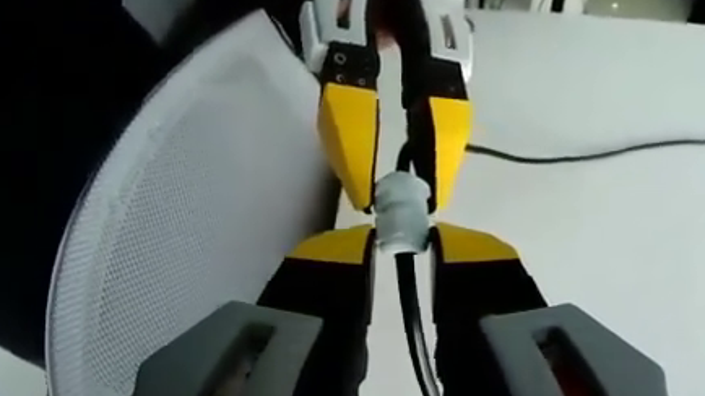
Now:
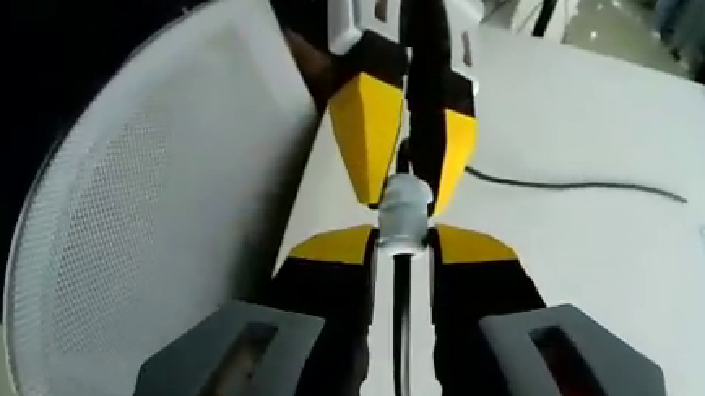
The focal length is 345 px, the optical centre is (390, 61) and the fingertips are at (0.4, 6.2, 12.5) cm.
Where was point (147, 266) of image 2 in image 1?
[192, 292]
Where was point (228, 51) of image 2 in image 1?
[245, 77]
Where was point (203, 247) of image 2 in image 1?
[250, 267]
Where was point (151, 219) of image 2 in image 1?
[192, 246]
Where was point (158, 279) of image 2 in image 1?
[206, 304]
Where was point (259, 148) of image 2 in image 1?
[295, 165]
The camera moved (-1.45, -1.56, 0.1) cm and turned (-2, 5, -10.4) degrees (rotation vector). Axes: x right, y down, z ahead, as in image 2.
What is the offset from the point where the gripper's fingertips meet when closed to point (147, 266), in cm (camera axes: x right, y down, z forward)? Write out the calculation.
In image 1: (192, 292)
Lens distortion: too large to triangulate
Depth by eye ≈ 17.9 cm
Right of the camera ≈ -18.8 cm
Down from the camera ≈ 15.9 cm
Offset = (right, down, depth) − fingertips = (-18.8, 15.9, 17.9) − (0.4, 6.2, 12.5) = (-19.2, 9.7, 5.4) cm
Would closing now pinch that exact spot? no
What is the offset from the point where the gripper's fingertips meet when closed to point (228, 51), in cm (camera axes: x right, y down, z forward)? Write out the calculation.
In image 1: (245, 77)
Lens distortion: too large to triangulate
Depth by eye ≈ 31.9 cm
Right of the camera ≈ -16.3 cm
Down from the camera ≈ -1.0 cm
Offset = (right, down, depth) − fingertips = (-16.3, -1.0, 31.9) − (0.4, 6.2, 12.5) = (-16.7, -7.2, 19.4) cm
Would closing now pinch that exact spot? no
